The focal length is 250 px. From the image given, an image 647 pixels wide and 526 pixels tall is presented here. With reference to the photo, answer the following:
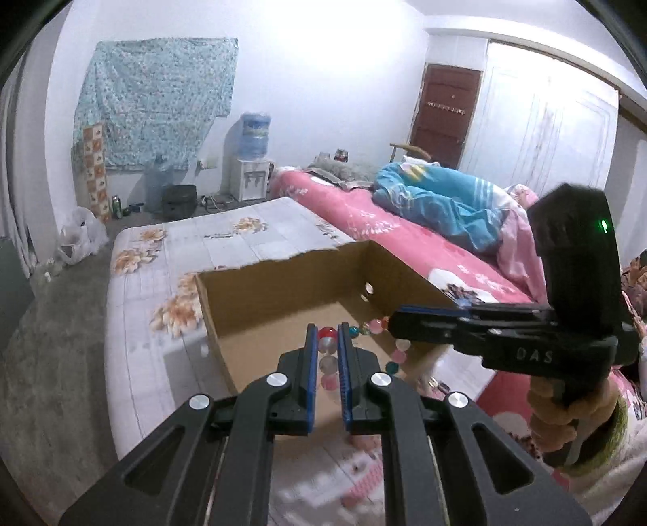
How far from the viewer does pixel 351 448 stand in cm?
23.9

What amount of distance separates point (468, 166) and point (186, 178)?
278.7cm

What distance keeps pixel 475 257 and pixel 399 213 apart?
11.76 inches

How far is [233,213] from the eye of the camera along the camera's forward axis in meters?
0.70

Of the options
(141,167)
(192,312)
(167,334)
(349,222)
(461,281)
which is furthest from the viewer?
(141,167)

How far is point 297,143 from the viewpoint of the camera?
208.2cm

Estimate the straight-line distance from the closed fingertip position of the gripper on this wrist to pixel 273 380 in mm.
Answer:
58

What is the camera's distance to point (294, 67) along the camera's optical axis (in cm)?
160.3

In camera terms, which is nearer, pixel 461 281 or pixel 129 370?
pixel 129 370

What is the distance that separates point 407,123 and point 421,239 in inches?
107.78

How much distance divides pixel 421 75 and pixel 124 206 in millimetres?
3543

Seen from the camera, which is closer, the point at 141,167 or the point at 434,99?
the point at 141,167

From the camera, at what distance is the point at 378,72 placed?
2.00 meters

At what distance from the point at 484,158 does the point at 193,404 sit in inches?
114.53

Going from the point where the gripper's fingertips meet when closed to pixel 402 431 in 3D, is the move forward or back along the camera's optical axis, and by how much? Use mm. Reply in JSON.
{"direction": "back", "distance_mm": 76}

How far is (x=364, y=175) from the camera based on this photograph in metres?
0.99

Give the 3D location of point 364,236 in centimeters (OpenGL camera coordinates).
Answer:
(10.8, 9.6, -64.7)

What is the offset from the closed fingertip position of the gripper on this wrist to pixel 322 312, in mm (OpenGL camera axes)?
(-2, -32, -288)

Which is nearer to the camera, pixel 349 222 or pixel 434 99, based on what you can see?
pixel 349 222

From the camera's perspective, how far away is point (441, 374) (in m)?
0.34

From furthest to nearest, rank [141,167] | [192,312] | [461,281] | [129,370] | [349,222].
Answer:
[141,167], [349,222], [461,281], [192,312], [129,370]

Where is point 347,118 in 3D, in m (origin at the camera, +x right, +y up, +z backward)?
(0.242, 1.575, -2.184)

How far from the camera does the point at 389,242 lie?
61.5 centimetres

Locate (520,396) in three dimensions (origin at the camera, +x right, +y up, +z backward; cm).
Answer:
(37.5, -23.6, -32.0)

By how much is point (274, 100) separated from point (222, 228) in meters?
1.76

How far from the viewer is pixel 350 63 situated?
1.79 meters

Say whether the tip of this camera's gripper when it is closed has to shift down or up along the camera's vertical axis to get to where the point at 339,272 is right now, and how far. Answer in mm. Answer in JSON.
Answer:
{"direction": "up", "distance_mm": 35}
